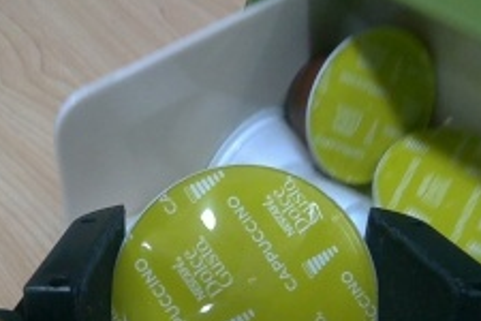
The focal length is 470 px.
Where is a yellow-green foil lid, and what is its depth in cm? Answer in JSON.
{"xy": [244, 302], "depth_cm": 7.6}
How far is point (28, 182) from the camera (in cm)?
23.6
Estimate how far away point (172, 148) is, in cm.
15.3
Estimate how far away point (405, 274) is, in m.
0.081
